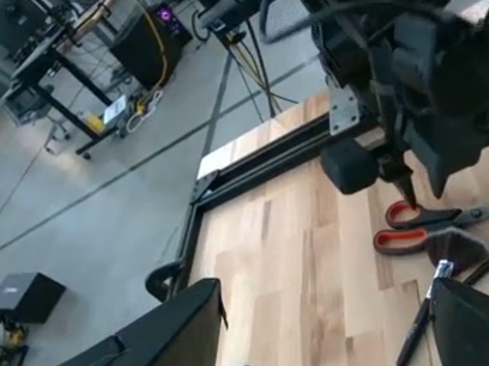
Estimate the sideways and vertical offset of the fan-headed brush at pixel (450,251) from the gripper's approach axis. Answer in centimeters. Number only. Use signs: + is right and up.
[+16, -14]
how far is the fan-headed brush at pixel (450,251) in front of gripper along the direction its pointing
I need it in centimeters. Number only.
33
